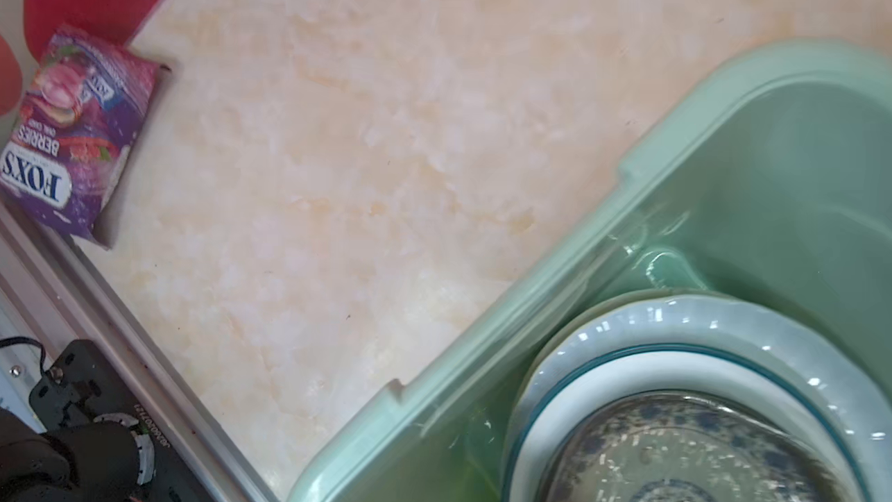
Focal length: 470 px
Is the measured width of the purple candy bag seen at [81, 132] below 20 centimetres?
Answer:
Yep
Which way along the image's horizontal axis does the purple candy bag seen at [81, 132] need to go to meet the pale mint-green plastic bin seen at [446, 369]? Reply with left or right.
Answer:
right
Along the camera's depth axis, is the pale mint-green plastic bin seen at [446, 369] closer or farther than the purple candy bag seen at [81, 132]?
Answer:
closer
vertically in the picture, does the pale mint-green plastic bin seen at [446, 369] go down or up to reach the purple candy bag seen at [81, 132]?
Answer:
up
